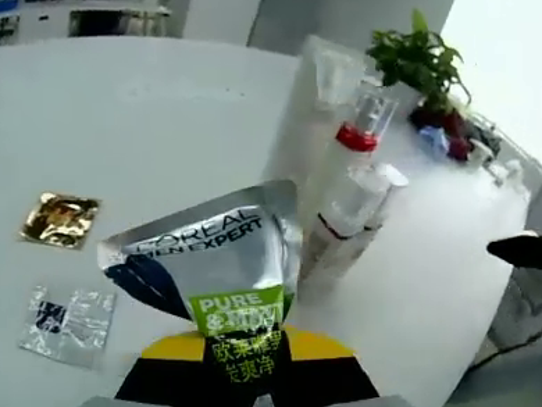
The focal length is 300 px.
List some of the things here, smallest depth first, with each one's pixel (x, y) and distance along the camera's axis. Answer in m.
clear plastic packet: [75, 332], 0.167 m
clear bottle: [356, 139], 0.204 m
gold foil packet: [66, 221], 0.235 m
green potted plant: [421, 60], 0.725 m

